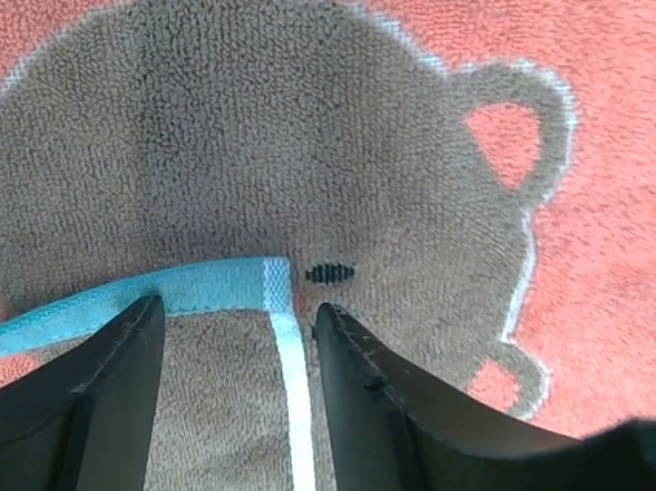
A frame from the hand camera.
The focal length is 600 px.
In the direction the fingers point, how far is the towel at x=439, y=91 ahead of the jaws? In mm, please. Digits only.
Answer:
35
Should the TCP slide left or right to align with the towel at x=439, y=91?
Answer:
right
